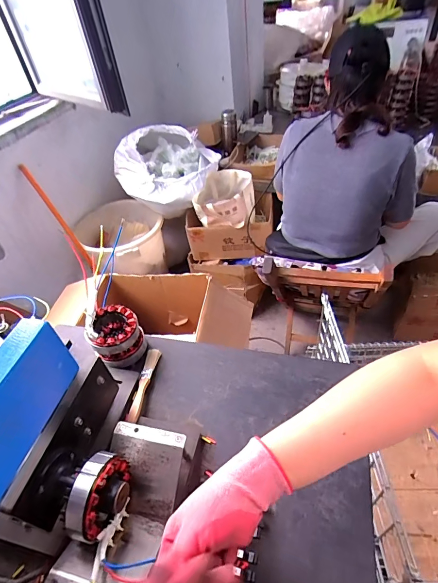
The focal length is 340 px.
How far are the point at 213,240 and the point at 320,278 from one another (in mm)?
635

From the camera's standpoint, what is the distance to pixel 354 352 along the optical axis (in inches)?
42.49

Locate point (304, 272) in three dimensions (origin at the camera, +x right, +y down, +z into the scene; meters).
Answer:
(0.232, -0.051, 0.924)

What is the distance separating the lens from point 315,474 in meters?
0.311

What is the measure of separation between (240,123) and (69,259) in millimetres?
1077

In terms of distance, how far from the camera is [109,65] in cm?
104.2

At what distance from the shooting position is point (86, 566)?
0.360 metres

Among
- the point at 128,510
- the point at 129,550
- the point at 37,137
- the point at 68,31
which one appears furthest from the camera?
the point at 37,137

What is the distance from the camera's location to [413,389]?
0.311 m

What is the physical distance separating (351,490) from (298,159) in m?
0.865

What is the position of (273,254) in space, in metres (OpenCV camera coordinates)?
(0.185, -0.126, 1.157)

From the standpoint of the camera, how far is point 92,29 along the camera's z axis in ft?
3.232

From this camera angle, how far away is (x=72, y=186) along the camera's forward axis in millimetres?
1594

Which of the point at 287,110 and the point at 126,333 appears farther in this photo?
the point at 287,110

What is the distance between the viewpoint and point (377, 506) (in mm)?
630

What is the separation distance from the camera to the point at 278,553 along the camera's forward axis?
0.389 meters

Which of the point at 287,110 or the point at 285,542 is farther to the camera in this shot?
the point at 287,110

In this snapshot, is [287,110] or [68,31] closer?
[68,31]

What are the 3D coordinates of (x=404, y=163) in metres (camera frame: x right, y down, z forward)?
(0.474, -0.329, 0.872)

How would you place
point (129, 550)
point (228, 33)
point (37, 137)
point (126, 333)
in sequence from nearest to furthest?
point (129, 550)
point (126, 333)
point (37, 137)
point (228, 33)

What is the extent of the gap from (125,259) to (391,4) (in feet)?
4.952

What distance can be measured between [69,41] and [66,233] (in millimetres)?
660

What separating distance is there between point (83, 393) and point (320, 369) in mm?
366
